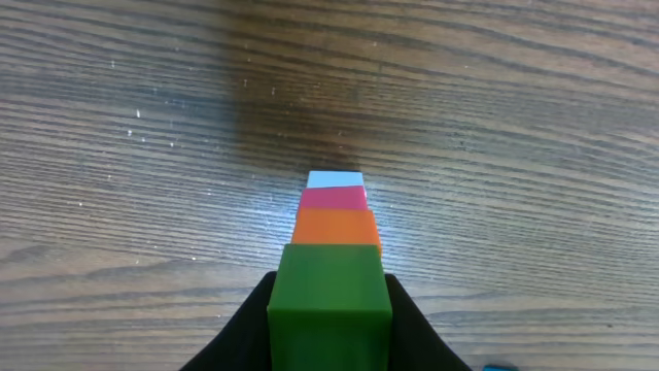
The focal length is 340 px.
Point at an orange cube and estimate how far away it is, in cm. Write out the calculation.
Pixel: (325, 226)
Endpoints: (297, 222), (376, 232)
Size in the image = √((376 − 297)² + (232 − 222)²) = 80 px
Physical size ≈ 2.6 cm
Distance from the camera = focal length × physical size / size in the image = 340 × 2.6 / 80 = 11.1 cm
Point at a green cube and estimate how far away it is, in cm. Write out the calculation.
Pixel: (331, 304)
Endpoints: (268, 307), (390, 307)
Size in the image = 390 − 268 = 122 px
Physical size ≈ 2.8 cm
Distance from the camera = focal length × physical size / size in the image = 340 × 2.8 / 122 = 7.8 cm
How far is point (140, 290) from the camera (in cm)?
19.5
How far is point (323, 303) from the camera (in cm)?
7.7
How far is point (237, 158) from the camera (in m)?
0.165
